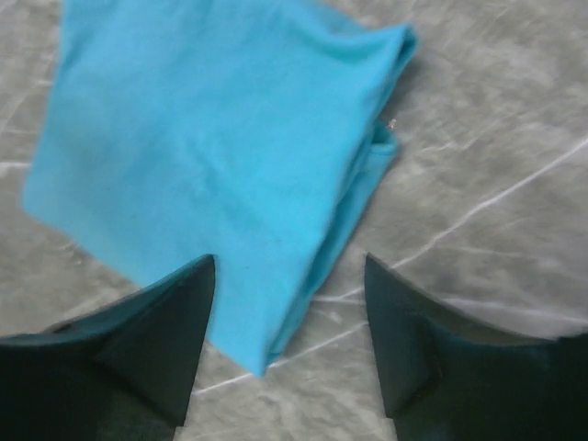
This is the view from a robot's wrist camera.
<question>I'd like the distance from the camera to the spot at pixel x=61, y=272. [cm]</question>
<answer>31.9</answer>
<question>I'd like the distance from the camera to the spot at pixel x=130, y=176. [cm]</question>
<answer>24.8</answer>
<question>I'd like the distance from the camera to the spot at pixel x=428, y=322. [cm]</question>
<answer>8.0</answer>
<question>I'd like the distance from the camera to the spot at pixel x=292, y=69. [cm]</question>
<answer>20.2</answer>
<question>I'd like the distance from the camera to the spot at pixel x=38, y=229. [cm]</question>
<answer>32.3</answer>
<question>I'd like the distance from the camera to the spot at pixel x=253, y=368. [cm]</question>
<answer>21.7</answer>
